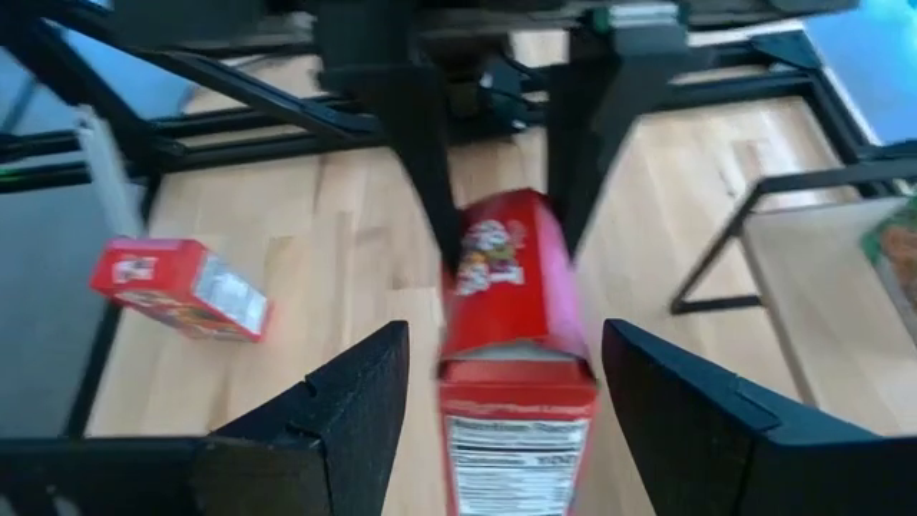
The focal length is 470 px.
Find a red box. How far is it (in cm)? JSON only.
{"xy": [164, 277], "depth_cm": 32.8}
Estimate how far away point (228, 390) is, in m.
0.412
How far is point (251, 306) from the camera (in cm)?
41.0
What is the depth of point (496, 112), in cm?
49.5
